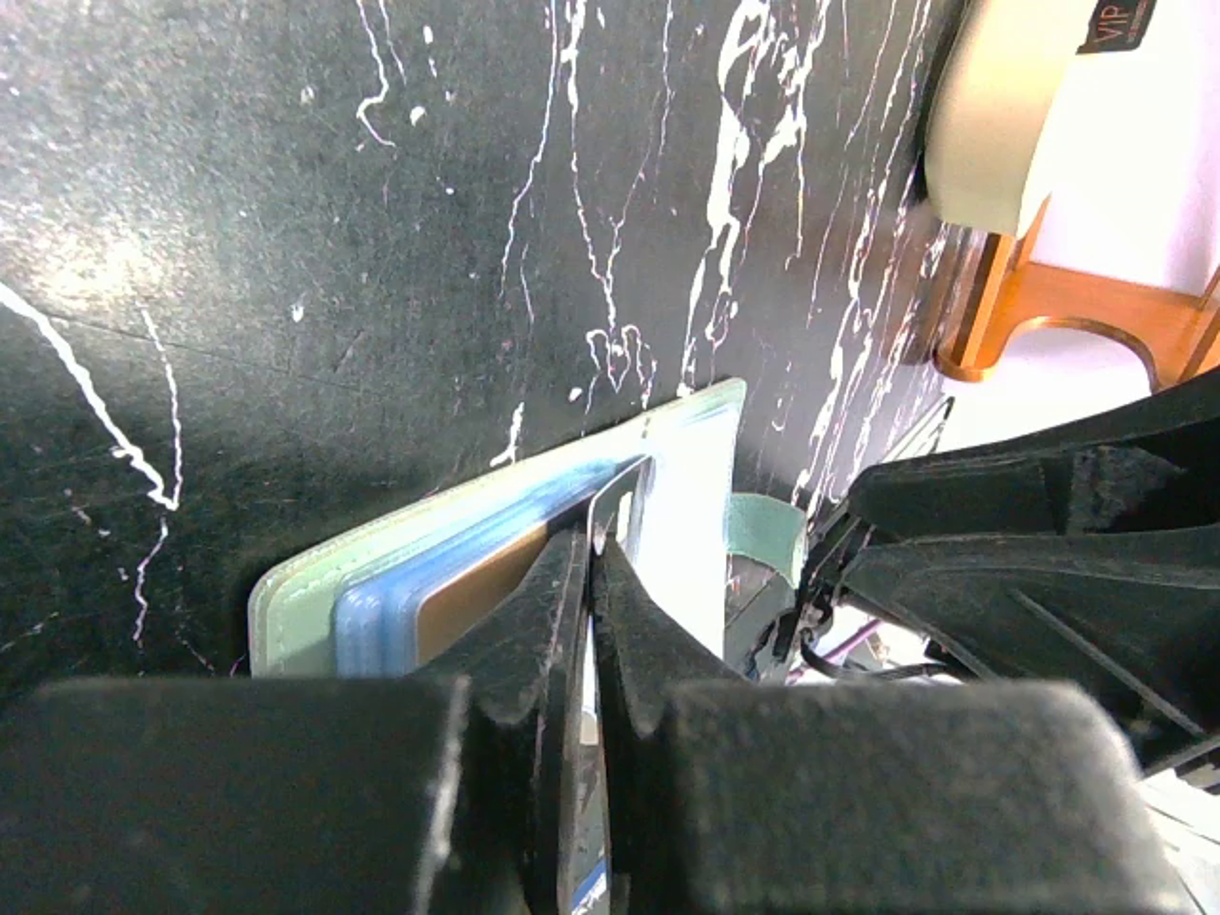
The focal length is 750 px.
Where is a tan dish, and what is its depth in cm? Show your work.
Position in the image: (994, 94)
Opposite edges: (938, 83), (1046, 120)
Apparent size = sqrt((1046 - 938)^2 + (120 - 83)^2) = 114 px
Physical size: about 4.2 cm
Distance from the camera = focal length * physical size / apparent size = 750 * 4.2 / 114 = 27.6 cm
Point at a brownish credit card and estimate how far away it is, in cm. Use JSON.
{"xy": [467, 597], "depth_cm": 13.0}
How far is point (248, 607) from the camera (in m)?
0.098
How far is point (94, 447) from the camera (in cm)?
7.5
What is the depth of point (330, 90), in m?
0.083
